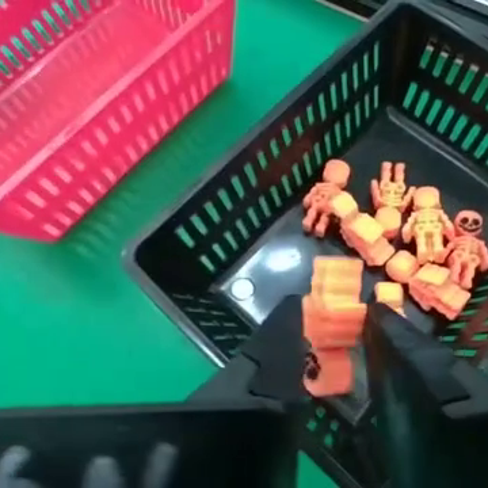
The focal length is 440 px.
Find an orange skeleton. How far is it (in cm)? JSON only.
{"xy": [427, 228], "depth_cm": 18.0}
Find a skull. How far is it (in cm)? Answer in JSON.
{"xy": [469, 218], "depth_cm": 18.4}
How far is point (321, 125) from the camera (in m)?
0.183
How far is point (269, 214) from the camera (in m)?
0.194
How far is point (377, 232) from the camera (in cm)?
17.9
